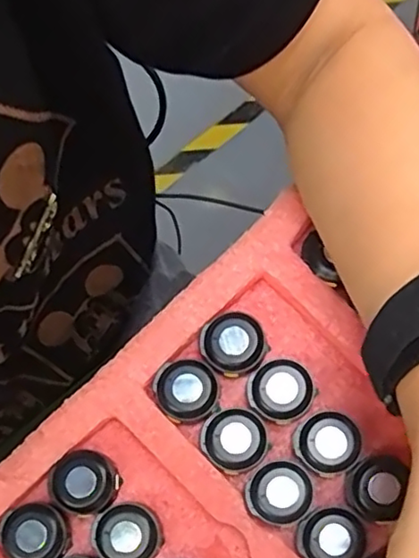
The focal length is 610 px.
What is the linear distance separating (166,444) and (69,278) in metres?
0.114

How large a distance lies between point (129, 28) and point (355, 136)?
89 millimetres

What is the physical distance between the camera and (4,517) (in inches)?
10.34

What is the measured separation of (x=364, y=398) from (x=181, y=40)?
166mm

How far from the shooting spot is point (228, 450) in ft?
0.870

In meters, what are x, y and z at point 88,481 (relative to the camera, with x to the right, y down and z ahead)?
(-0.054, 0.091, 0.263)

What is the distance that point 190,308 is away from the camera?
0.953 ft

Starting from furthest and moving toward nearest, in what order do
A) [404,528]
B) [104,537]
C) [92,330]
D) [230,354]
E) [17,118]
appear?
1. [92,330]
2. [230,354]
3. [104,537]
4. [17,118]
5. [404,528]

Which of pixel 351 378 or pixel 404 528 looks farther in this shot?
pixel 351 378

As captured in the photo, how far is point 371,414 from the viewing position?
0.276m

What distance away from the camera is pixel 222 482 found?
0.261 meters

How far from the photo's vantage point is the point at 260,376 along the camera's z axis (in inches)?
10.86

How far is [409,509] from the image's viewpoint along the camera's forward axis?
161 millimetres

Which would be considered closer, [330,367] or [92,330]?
[330,367]

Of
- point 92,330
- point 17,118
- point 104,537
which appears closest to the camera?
point 17,118

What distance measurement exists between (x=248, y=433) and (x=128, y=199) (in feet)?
0.441

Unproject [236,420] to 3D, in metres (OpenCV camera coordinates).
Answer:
(0.012, 0.064, 0.268)

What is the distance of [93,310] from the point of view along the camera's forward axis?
1.194 feet

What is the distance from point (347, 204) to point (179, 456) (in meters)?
0.129

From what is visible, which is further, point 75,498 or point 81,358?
point 81,358

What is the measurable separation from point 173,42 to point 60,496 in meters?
0.191

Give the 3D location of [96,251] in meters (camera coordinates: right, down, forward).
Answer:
(-0.059, -0.012, 0.339)

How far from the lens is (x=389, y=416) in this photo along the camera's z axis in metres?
0.275
